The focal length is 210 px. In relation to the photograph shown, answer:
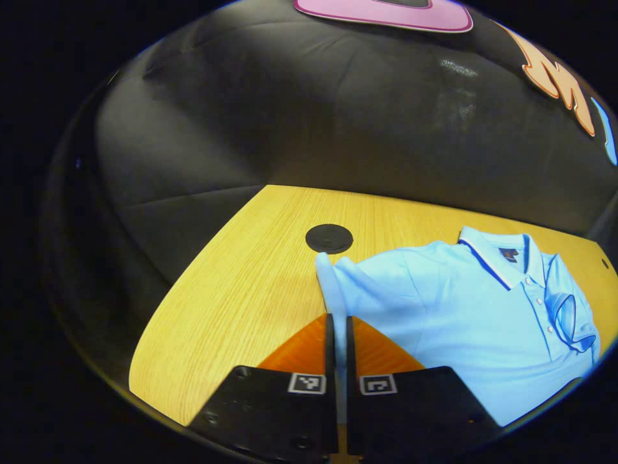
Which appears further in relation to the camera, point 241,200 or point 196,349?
point 241,200

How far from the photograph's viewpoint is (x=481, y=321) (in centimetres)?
12.9

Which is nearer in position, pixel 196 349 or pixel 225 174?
pixel 196 349

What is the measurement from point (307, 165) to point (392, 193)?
14.1 centimetres

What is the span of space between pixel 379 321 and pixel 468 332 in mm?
90

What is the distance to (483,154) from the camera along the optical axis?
20.6 cm

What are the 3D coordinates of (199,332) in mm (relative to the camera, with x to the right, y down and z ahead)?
(-96, 92, 135)

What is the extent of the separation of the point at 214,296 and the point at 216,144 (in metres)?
0.243

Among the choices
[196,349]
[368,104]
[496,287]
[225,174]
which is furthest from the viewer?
[225,174]

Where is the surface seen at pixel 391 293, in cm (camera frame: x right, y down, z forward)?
(7.3, 6.4, 16.8)

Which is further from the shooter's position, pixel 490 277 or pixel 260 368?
pixel 490 277

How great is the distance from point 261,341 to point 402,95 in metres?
0.337

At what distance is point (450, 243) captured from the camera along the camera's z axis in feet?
0.741

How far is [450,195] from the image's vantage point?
0.274m

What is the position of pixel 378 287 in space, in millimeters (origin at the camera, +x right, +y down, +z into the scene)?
(61, 57, 172)

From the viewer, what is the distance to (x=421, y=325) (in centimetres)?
13.9

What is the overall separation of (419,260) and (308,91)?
27.6 centimetres

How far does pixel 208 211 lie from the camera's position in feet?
1.073

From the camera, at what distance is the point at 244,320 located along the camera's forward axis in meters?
0.149

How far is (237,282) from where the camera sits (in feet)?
0.594

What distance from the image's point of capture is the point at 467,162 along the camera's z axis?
0.226m

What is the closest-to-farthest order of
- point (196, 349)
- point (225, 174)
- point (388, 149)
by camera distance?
point (196, 349), point (388, 149), point (225, 174)

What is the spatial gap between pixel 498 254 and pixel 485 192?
130 mm
